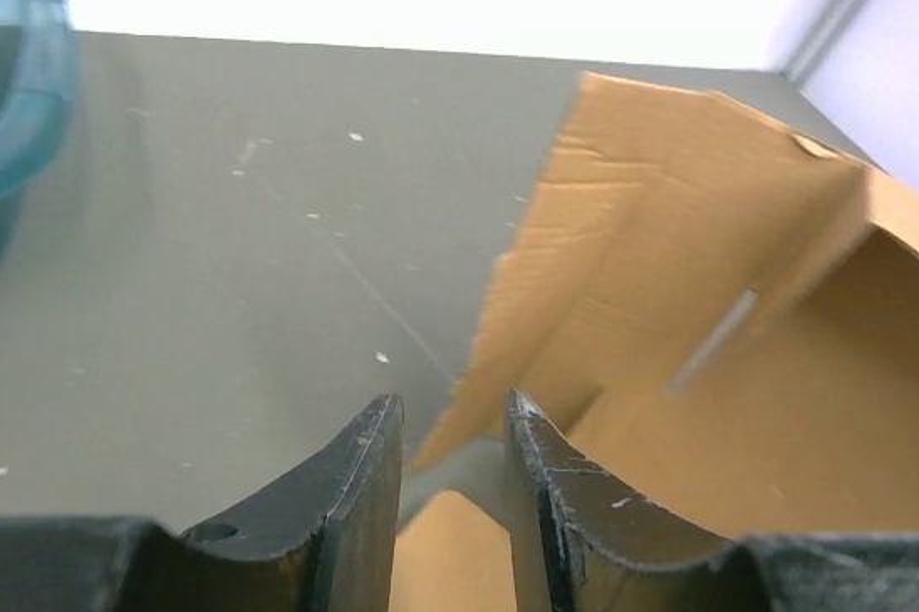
Compute the lateral displacement of the box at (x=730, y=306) from the center of the fingertips.
Answer:
Right 4.4 inches.
Depth of the box from the viewer?
Answer:
About 10.3 inches.
